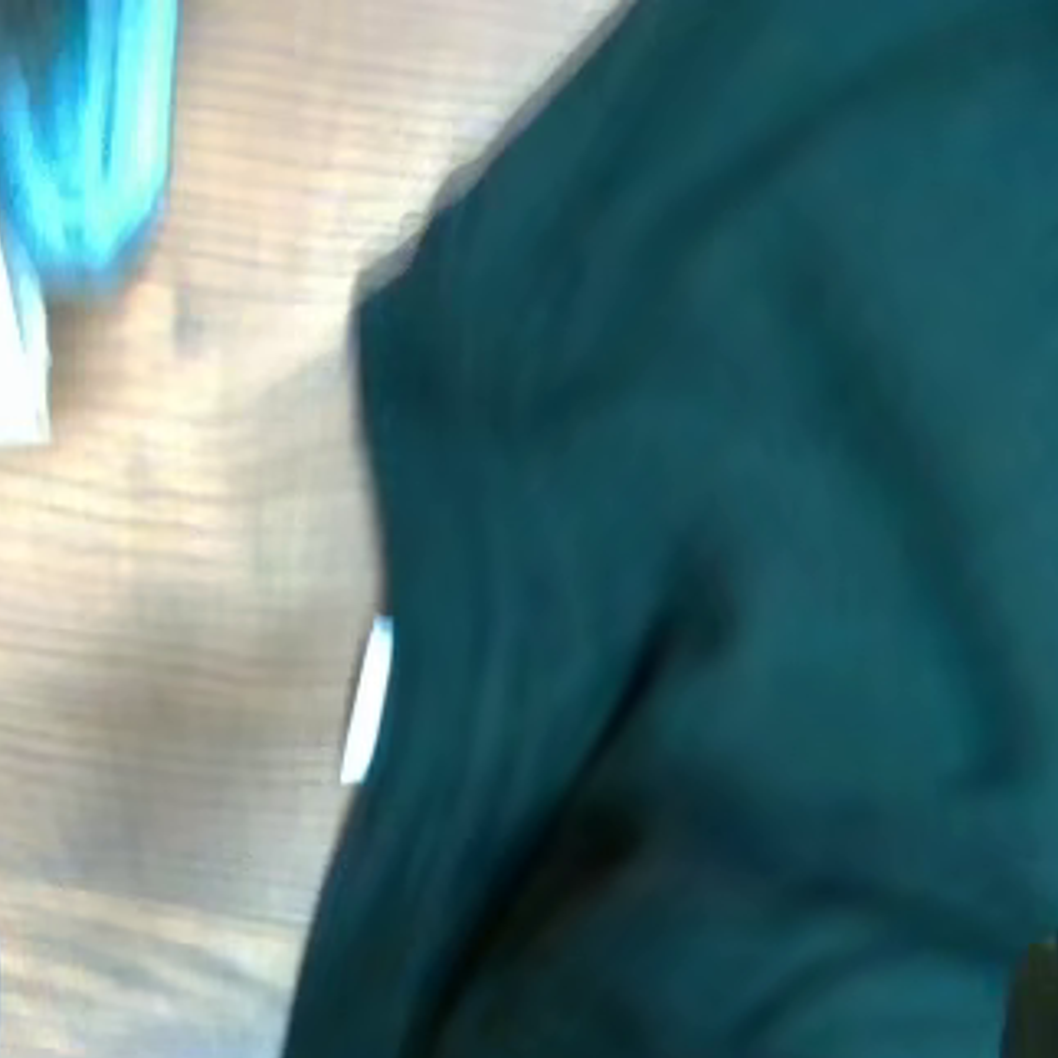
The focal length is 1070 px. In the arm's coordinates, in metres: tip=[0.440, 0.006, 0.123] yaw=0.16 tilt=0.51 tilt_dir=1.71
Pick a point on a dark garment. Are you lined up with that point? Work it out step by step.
Dark garment: pixel (958, 345)
Where the gripper would land: (497, 789)
Gap right in the image ≈ 0.095 m
Gap up in the image ≈ 0.092 m
Image right, in the arm's axes = (cos(yaw), sin(yaw)) = (cos(0.16), sin(0.16)) = (0.987, 0.159)
Image up, in the arm's axes = (-sin(yaw), cos(yaw)) = (-0.159, 0.987)
Move = gap right × image right + gap up × image up = 0.095 × (0.987, 0.159) + 0.092 × (-0.159, 0.987) = (0.079, 0.106) m
New position = tip + move = (0.440, 0.006) + (0.079, 0.106) = (0.519, 0.112) m
Length of the move = √(0.079² + 0.106²) = 0.132 m
Lined up (within 0.02 m)? 0.132 ≥ 0.02, so no
